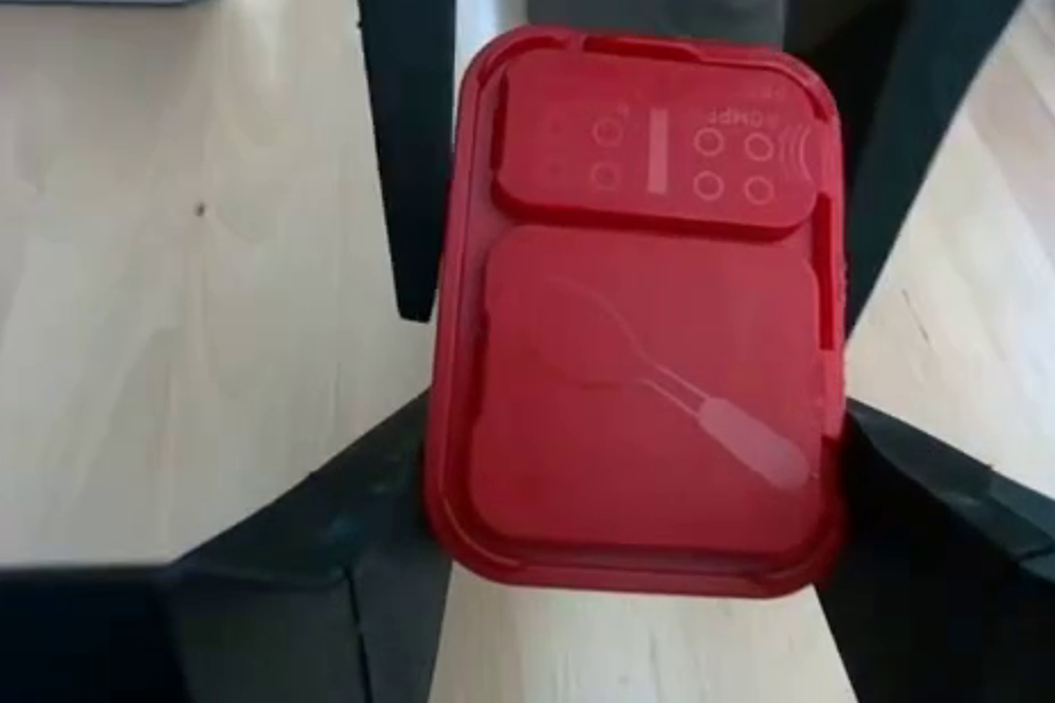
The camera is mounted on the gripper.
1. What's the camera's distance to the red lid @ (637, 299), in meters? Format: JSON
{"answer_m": 0.080}
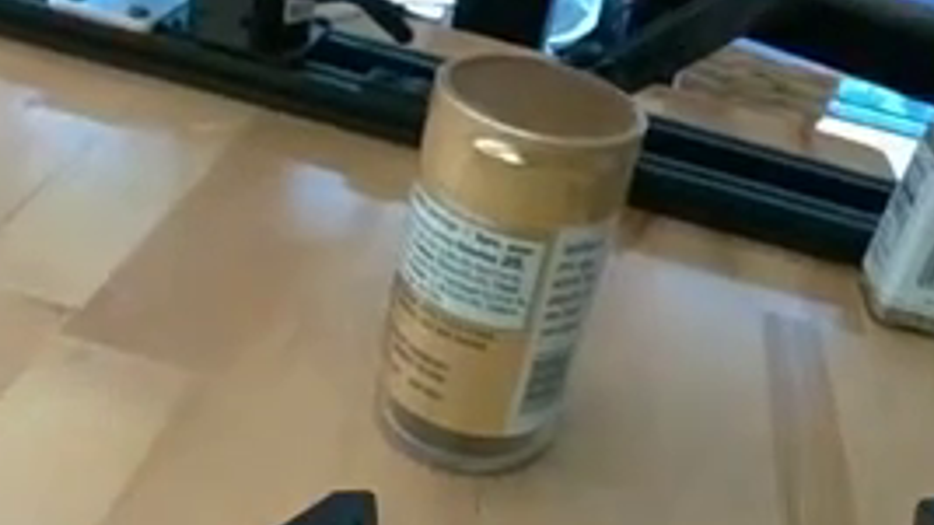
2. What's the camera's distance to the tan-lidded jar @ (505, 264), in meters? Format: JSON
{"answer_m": 0.296}
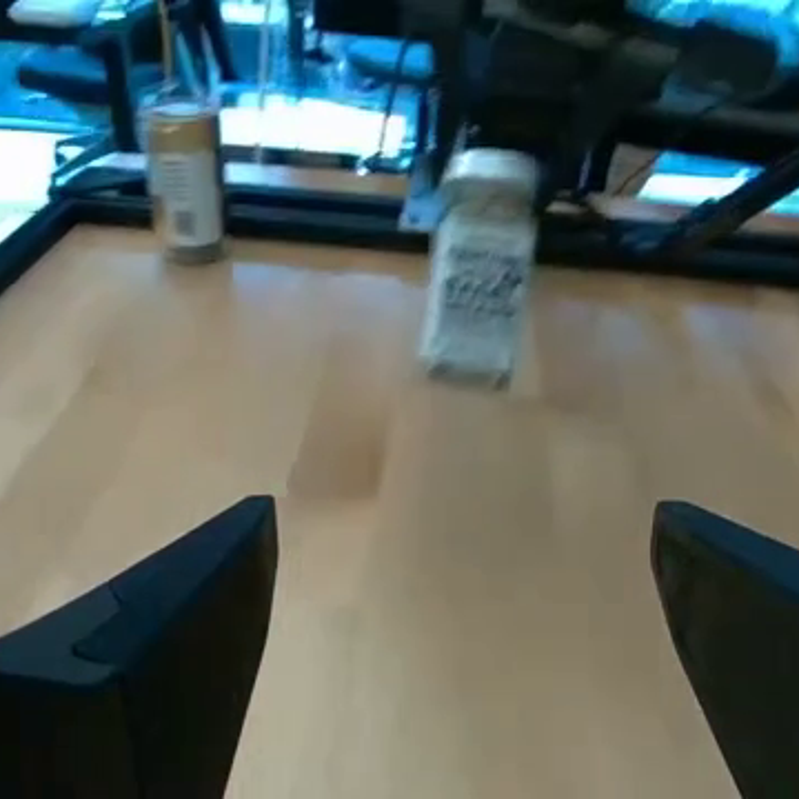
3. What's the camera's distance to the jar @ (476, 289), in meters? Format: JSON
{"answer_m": 0.313}
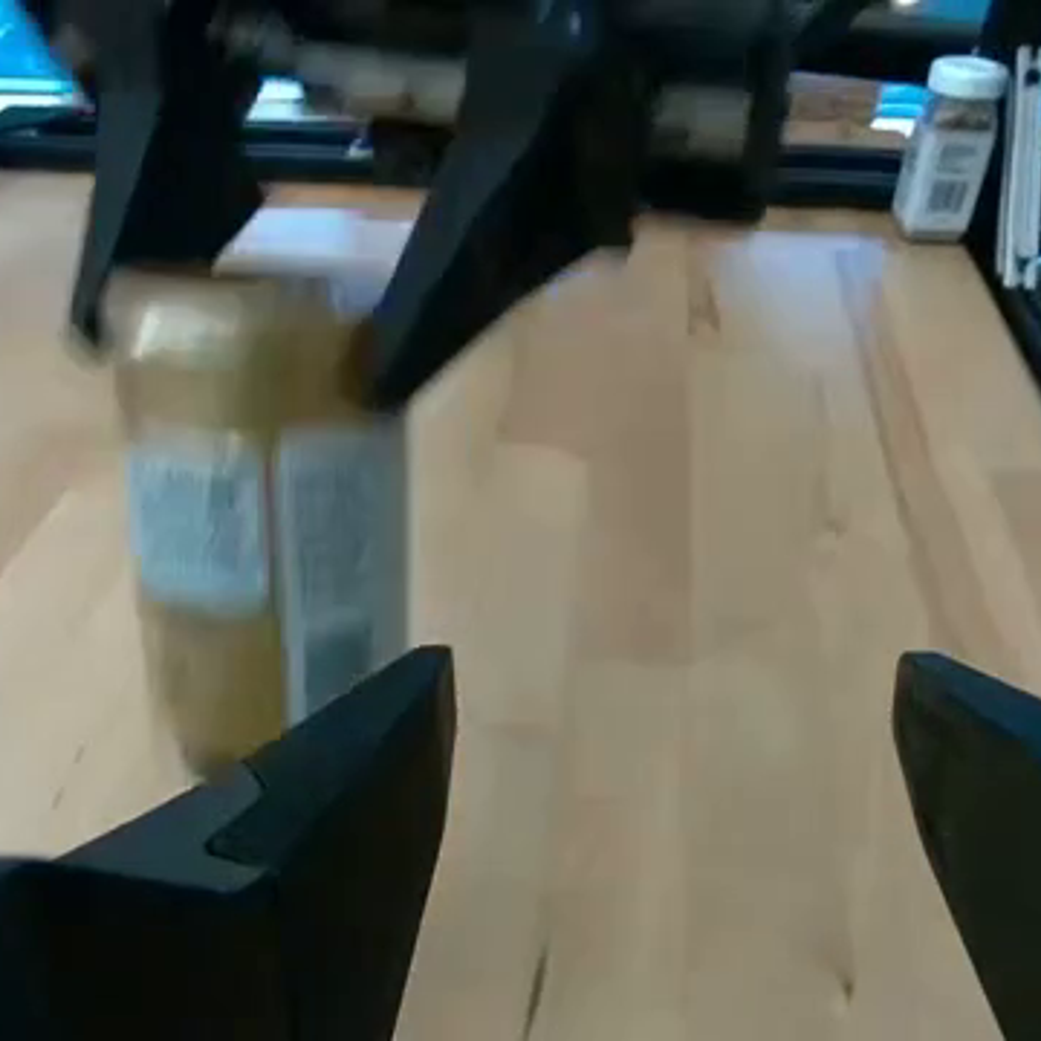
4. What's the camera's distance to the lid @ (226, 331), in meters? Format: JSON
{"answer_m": 0.167}
